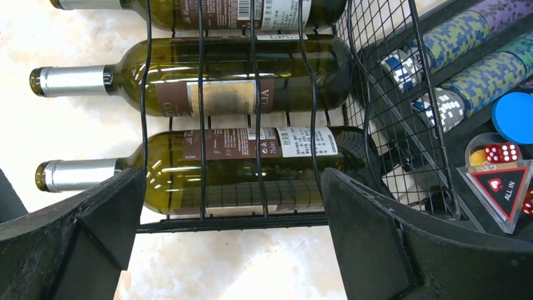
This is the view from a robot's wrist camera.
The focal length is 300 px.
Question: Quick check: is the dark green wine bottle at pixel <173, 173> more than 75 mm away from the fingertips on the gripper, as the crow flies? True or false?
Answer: true

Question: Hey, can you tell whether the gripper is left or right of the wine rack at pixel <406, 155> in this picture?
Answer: left

